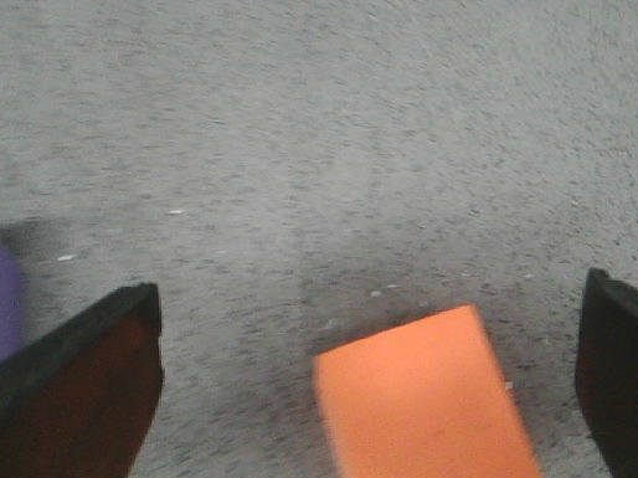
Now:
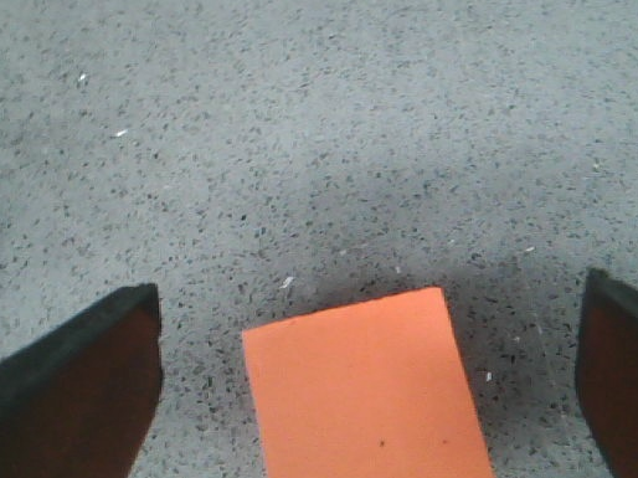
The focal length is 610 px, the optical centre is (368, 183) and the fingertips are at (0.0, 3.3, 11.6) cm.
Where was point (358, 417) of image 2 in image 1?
[418, 412]
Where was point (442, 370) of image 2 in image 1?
[481, 368]
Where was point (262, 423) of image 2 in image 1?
[336, 427]
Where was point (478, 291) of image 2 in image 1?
[492, 314]
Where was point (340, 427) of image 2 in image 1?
[404, 422]
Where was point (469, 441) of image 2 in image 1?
[510, 423]
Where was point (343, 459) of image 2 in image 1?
[410, 448]
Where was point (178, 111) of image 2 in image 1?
[225, 188]
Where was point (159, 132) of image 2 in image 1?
[212, 206]
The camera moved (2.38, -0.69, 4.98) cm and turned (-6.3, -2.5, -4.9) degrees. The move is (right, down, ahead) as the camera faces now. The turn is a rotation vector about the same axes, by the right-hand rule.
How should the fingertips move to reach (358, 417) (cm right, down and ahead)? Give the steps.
Same point in image 1: (418, 412)
Lens distortion: small
Corrected for the turn = (418, 412) rotated by (6.3, 2.5, 4.9) degrees = (426, 343)
Shift in y = 343 − 417 = -74 px
Pixels from centre = 343 − 183 = 160 px
Depth = (focal length × move down − pixels from centre × move ahead) / shift = (610 × (-0.69) − 160 × 4.98) / (-74) = (-420.9 − 796.8) / (-74) = -1217.7 / (-74) = 16.5 cm
Right of the camera = (x − centre x) × depth / focal length = (358 − 368) × 16.5 / 610 = -0.3 cm
Down from the camera = (y − centre y) × depth / focal length = (417 − 183) × 16.5 / 610 = 6.3 cm
Offset = (right, down, depth) − fingertips = (-0.3, 6.3, 16.5) − (0.0, 3.3, 11.6) = (-0.3, 3.0, 4.9) cm
Would the fingertips close on that exact spot? no
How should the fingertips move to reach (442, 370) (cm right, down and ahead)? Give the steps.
Same point in image 1: (481, 368)
Lens distortion: small
Corrected for the turn = (481, 368) rotated by (6.3, 2.5, 4.9) degrees = (492, 308)
Shift in y = 308 − 370 = -62 px
Pixels from centre = 308 − 183 = 125 px
Depth = (focal length × move down − pixels from centre × move ahead) / shift = (610 × (-0.69) − 125 × 4.98) / (-62) = (-420.9 − 622.5) / (-62) = -1043.4 / (-62) = 16.8 cm
Right of the camera = (x − centre x) × depth / focal length = (442 − 368) × 16.8 / 610 = 2.0 cm
Down from the camera = (y − centre y) × depth / focal length = (370 − 183) × 16.8 / 610 = 5.2 cm
Offset = (right, down, depth) − fingertips = (2.0, 5.2, 16.8) − (0.0, 3.3, 11.6) = (2.0, 1.9, 5.2) cm
Would the fingertips close on that exact spot? no
